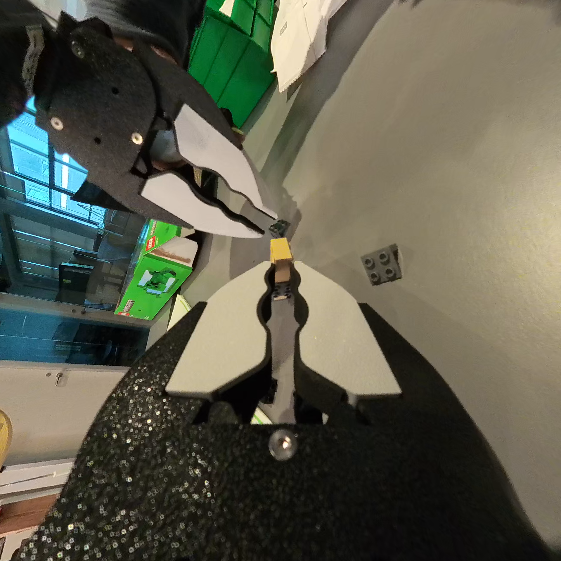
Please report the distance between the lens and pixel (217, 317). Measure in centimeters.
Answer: 8.8
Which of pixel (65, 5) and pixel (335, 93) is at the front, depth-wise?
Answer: pixel (335, 93)
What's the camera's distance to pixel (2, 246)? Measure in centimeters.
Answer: 412.0
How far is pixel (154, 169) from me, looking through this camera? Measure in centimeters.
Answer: 17.1
